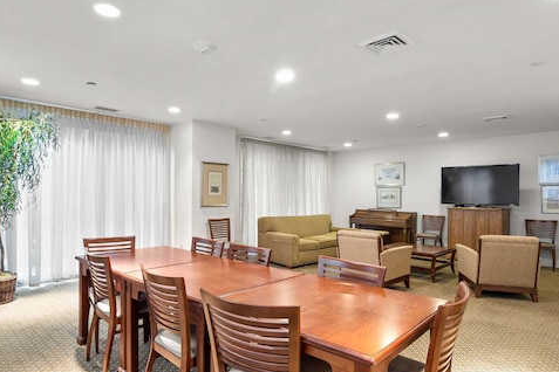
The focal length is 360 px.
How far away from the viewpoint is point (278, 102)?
4639 mm

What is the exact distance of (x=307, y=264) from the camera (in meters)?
6.75

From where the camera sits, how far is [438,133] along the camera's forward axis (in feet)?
23.1

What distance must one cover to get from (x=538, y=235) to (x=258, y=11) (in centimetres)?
695

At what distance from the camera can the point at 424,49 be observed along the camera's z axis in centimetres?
299

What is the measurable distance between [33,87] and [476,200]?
24.9 ft

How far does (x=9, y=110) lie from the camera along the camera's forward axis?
447 cm

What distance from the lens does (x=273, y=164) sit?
806 centimetres

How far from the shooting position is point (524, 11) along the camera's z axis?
7.88 ft

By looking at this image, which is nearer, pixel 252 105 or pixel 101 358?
pixel 101 358

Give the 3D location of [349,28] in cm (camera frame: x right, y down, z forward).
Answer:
(49, -112, 261)

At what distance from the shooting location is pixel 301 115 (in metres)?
5.41

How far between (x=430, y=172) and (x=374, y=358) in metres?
7.59

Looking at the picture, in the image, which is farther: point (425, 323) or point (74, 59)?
point (74, 59)

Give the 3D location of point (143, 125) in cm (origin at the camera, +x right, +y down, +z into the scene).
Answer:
(-226, -99, 579)

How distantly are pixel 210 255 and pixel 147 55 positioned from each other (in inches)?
73.8

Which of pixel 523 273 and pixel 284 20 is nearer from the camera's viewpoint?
pixel 284 20

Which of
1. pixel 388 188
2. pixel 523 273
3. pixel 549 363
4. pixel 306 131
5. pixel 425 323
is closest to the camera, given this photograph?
pixel 425 323

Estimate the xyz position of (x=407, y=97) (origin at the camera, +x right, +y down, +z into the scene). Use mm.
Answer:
(1529, -1063, 4451)

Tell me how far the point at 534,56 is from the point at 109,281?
3.82 metres

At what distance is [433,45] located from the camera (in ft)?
9.52

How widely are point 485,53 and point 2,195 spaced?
499cm

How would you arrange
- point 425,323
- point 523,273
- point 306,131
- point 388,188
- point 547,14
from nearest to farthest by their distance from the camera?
point 425,323 → point 547,14 → point 523,273 → point 306,131 → point 388,188
